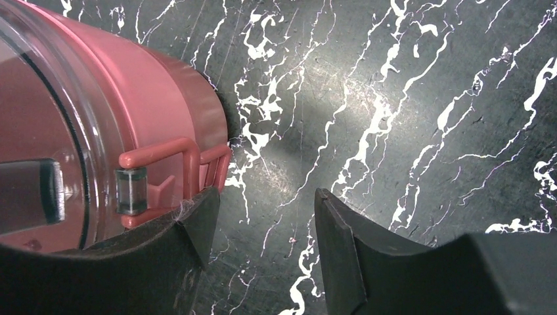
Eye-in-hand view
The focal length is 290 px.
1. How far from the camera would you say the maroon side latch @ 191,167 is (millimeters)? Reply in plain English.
Close to 136 mm.
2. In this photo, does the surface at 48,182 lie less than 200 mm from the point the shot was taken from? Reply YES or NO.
YES
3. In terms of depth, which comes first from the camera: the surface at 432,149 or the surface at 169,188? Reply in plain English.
The surface at 169,188 sits closer.
